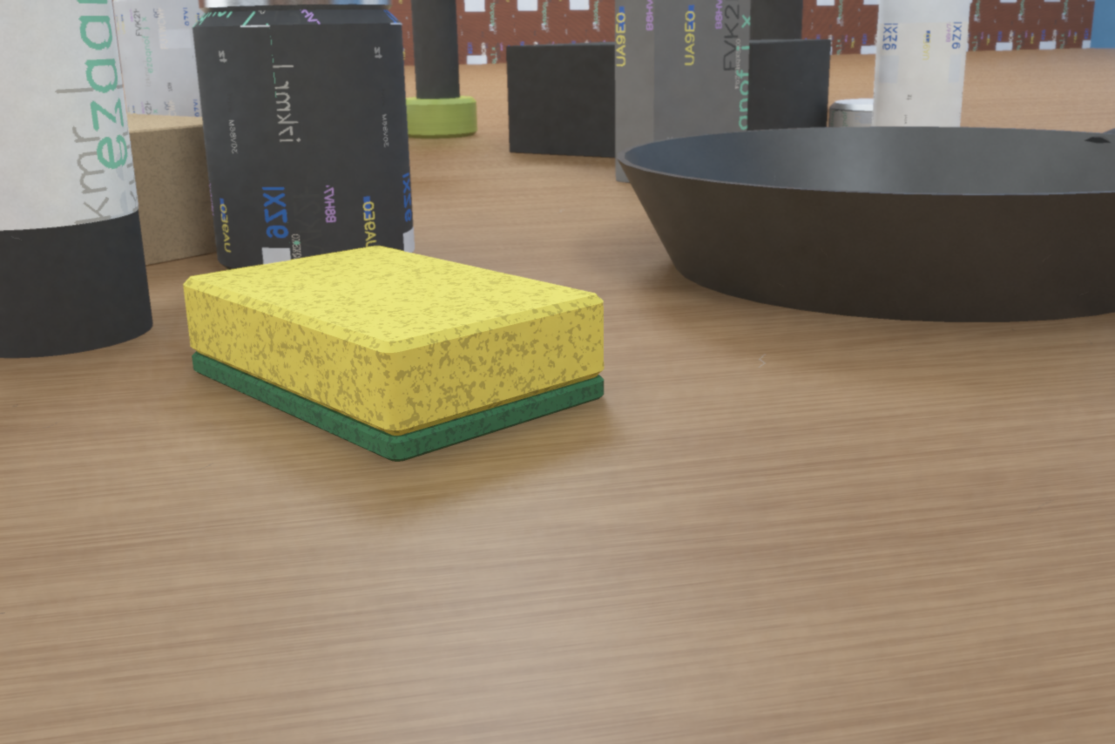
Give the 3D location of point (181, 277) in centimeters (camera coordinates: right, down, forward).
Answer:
(-15.4, -3.9, 46.0)

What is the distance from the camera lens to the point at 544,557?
210mm

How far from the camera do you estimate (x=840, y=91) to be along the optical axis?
5.387ft

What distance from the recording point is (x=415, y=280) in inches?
12.24

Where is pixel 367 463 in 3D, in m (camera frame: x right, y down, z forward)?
(-0.044, 0.021, 0.257)

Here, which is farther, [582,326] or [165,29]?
[165,29]

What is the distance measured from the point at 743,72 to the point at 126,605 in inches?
24.01

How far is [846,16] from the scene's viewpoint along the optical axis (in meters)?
3.56

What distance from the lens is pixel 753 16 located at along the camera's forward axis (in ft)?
3.71

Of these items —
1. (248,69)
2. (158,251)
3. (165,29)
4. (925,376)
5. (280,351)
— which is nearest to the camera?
(280,351)

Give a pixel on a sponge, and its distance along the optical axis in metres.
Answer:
(397, 346), 0.250 metres

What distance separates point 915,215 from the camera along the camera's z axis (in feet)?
1.12

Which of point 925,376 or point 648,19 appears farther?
point 648,19

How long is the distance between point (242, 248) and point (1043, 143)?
363 mm

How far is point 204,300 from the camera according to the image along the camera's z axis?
0.31 meters

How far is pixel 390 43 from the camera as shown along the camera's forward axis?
1.431 feet

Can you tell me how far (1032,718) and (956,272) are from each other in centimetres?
21.8

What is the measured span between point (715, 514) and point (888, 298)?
0.17 metres
